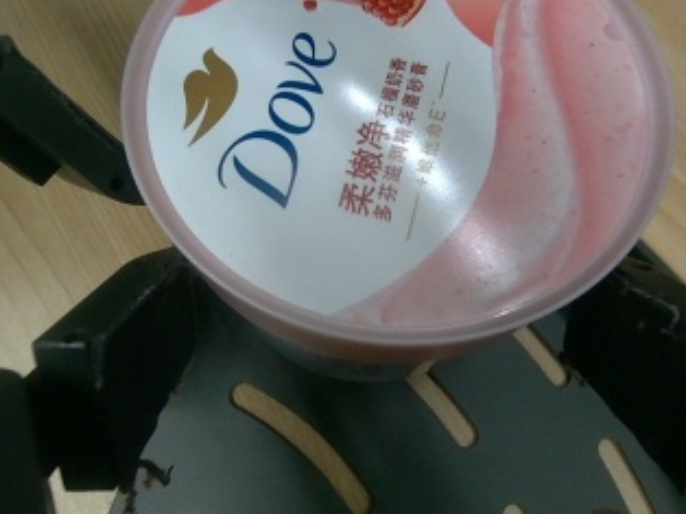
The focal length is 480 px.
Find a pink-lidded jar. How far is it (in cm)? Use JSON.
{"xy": [400, 143], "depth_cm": 8.4}
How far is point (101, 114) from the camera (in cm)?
18.9
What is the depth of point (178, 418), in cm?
15.1
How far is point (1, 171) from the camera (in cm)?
17.6
